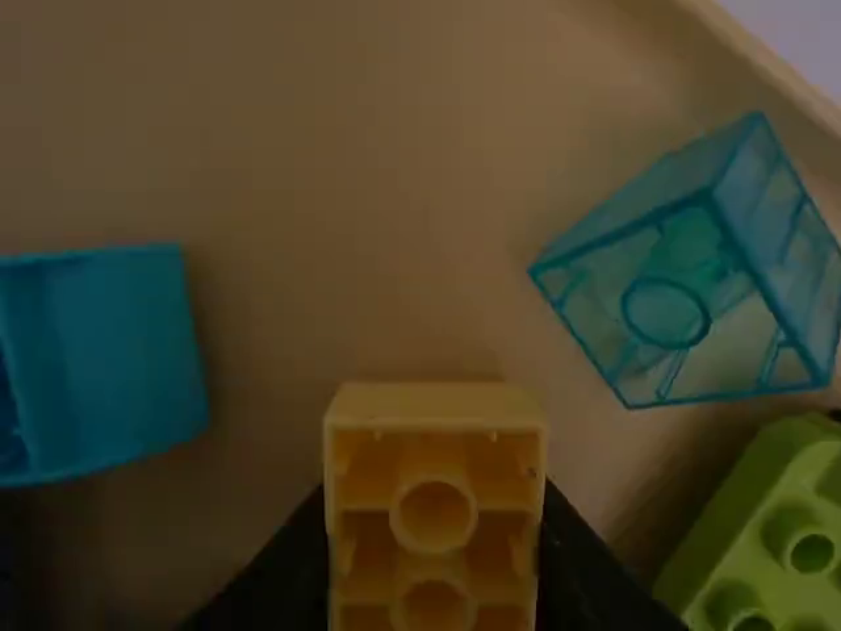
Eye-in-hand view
Question: Reading this image like a line of English text, which would you reach first, the translucent teal block near (697,281) or the yellow block near (434,505)?
Answer: The yellow block.

Question: If you spun the picture half a turn, which of the translucent teal block near (697,281) or the yellow block near (434,505) would sit higher in the frame?
Answer: The yellow block.

Question: If you slide a card upward over the picture from the bottom, which of the translucent teal block near (697,281) or the yellow block near (434,505) disappears later?
Answer: The translucent teal block.

Question: To crop the yellow block near (434,505) out of this picture while leaving the translucent teal block near (697,281) in, which edge, left or right, should the crop come from?
Answer: Left.

